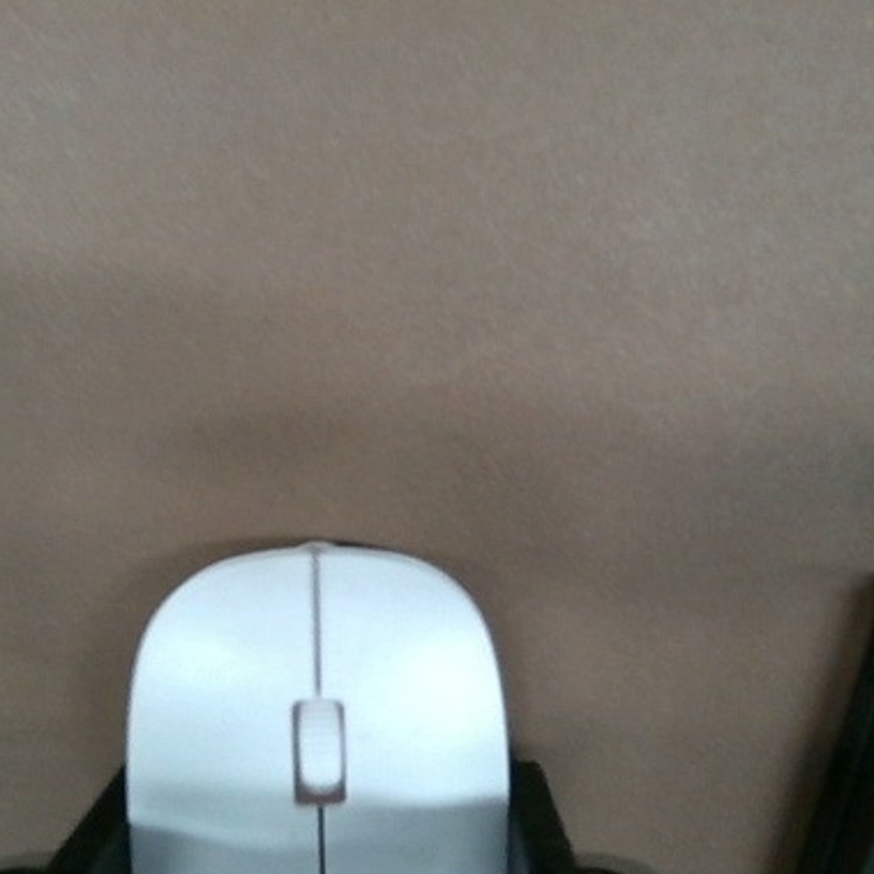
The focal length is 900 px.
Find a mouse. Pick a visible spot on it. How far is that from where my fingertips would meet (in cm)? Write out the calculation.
Where the fingertips would meet: pixel (331, 848), depth ≈ 16.4 cm
Mouse: pixel (317, 766), depth ≈ 13.4 cm
Forward = object depth - fingertip depth = 13.4 - 16.4 = -3.0 cm
Right of the fingertips ≈ 0.0 cm
Down from the fingertips ≈ -2.4 cm
Total distance = √(forward² + right² + down²) = √((-3.0)² + 0.0² + (-2.4)²) = 3.8 cm
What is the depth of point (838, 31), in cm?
12.8
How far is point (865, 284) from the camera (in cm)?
13.6
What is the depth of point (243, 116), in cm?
12.7
